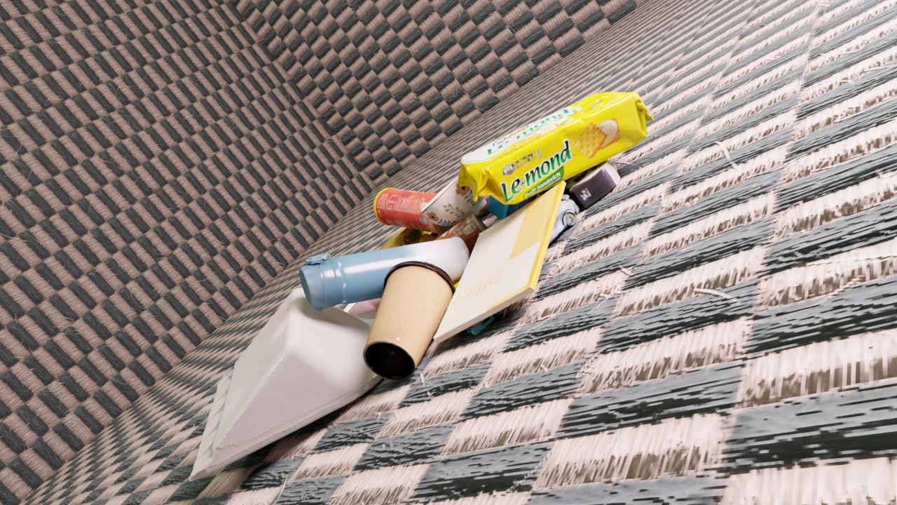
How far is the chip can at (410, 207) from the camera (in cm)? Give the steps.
Edges: (373, 212), (451, 225)
Physical size across the view ≈ 14.0 cm
Size in the image = sqrt((451 - 373)^2 + (225 - 212)^2) = 79 px
Focal length ≈ 640 px
Distance from the camera = focal length * physical size / size in the image = 640 * 14.0 / 79 = 113.4 cm
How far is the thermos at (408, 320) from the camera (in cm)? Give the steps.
Edges: (428, 263), (383, 377)
Physical size across the view ≈ 14.4 cm
Size in the image = sqrt((428 - 383)^2 + (377 - 263)^2) = 123 px
Distance from the camera = focal length * physical size / size in the image = 640 * 14.4 / 123 = 74.9 cm
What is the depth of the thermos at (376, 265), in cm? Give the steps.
Edges: (302, 287), (469, 252)
Physical size across the view ≈ 22.2 cm
Size in the image = sqrt((469 - 302)^2 + (287 - 252)^2) = 171 px
Distance from the camera = focal length * physical size / size in the image = 640 * 22.2 / 171 = 83.1 cm
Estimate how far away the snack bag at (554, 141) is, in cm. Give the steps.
Edges: (458, 185), (641, 98)
Physical size across the view ≈ 26.3 cm
Size in the image = sqrt((641 - 458)^2 + (185 - 98)^2) = 203 px
Distance from the camera = focal length * physical size / size in the image = 640 * 26.3 / 203 = 82.9 cm
